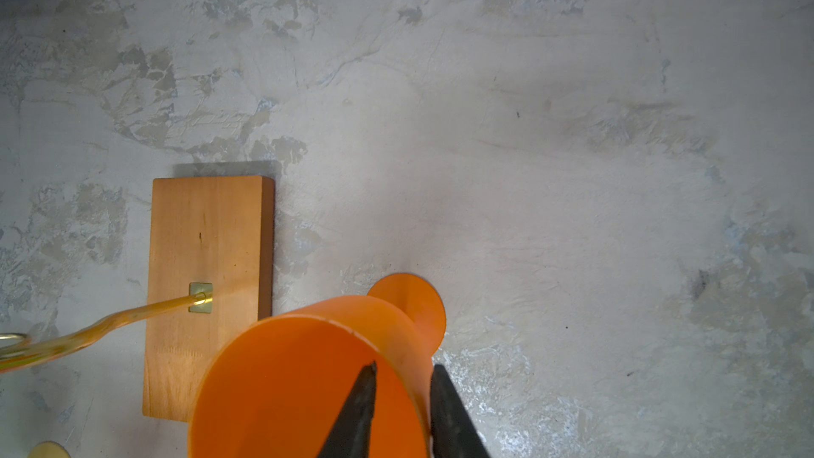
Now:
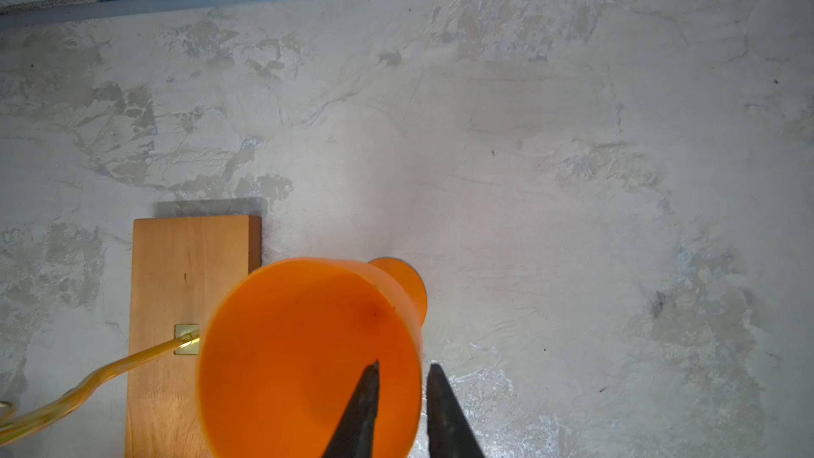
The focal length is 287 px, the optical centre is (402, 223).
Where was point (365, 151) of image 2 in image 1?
[381, 113]
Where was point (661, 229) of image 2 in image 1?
[707, 200]
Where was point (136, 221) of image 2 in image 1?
[155, 181]
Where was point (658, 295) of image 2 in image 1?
[701, 274]
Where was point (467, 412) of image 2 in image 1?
[480, 391]
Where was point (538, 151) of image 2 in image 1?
[569, 113]
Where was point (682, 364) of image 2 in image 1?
[725, 351]
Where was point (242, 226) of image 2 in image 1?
[256, 188]
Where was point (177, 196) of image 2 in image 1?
[195, 158]
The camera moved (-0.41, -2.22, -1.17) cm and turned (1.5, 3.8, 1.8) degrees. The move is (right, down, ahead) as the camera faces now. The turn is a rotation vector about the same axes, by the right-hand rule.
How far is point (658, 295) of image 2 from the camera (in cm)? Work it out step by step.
In image 1: (701, 274)
Lens distortion: small
Corrected for the turn = (701, 274) rotated by (-1.5, -3.8, -1.8) degrees = (666, 270)
Disparity in y = 270 − 295 = -25 px
Pixels from centre = 270 − 223 = 47 px
Depth = (focal length × move down − pixels from centre × move ahead) / disparity = (287 × (-2.22) − 47 × (-1.17)) / (-25) = (-637.14 − (-54.99)) / (-25) = -582.15 / (-25) = 23.3 cm
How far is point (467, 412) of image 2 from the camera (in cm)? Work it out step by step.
In image 1: (480, 391)
Lens distortion: small, but non-square pixels can throw off triangulation
Depth by eye ≈ 25.1 cm
